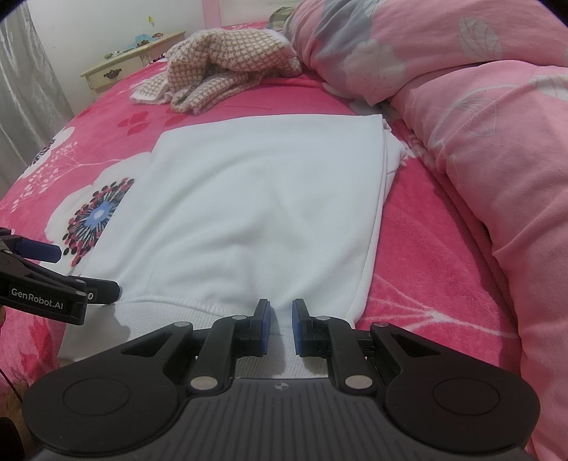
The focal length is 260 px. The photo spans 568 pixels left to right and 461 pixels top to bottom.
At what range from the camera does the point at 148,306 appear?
14.5 centimetres

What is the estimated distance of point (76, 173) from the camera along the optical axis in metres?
0.348

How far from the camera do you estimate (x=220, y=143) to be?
25.8cm

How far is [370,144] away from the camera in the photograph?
225 mm

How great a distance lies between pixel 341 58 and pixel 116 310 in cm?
38.1

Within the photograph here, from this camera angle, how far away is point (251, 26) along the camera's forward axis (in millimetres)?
911

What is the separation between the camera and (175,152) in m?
0.262

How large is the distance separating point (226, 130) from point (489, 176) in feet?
0.840

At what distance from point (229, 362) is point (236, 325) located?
0.027 m

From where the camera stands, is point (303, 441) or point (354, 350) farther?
point (354, 350)

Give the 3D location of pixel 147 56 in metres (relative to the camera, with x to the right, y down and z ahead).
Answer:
(-0.670, -0.918, 0.940)

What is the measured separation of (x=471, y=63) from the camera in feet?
0.498

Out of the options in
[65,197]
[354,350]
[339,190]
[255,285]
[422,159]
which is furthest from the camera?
[65,197]

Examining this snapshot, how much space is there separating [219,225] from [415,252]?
151mm

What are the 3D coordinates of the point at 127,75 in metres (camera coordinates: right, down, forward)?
(-0.824, -0.885, 1.016)

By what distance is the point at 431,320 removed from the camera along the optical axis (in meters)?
0.161

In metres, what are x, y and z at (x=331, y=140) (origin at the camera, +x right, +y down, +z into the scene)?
(0.047, -0.098, 0.240)

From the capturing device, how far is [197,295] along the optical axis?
15.7 cm

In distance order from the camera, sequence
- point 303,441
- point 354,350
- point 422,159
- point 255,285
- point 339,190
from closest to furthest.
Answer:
point 303,441 < point 354,350 < point 255,285 < point 339,190 < point 422,159

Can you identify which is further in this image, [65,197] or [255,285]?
[65,197]

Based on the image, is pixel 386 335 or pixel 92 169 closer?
pixel 386 335

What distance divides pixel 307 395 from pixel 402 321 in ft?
0.449

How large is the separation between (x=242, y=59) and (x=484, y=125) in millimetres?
400
